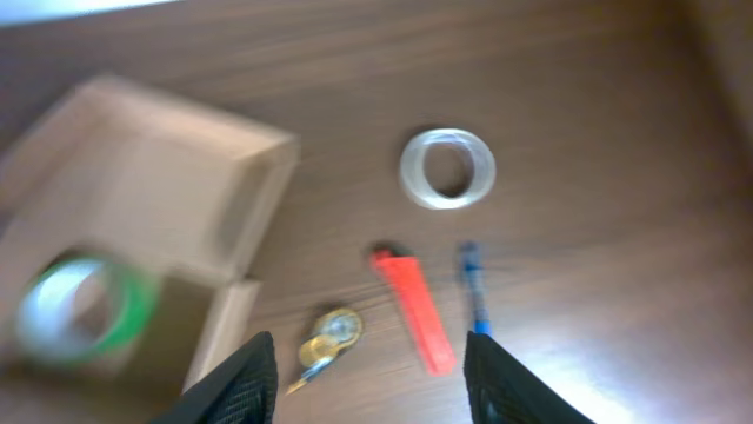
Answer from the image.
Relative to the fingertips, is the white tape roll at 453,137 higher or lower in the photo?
Higher.
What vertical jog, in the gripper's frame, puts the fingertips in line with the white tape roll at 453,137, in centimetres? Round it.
Down: 4 cm.
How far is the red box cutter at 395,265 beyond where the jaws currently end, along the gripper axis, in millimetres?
About 285 mm.
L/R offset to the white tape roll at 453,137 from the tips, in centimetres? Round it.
Right: 9 cm.
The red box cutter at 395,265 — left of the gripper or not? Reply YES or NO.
NO.
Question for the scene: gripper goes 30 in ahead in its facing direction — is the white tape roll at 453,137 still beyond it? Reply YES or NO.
NO.
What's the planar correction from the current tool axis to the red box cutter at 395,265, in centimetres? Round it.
Right: 2 cm, down: 16 cm.
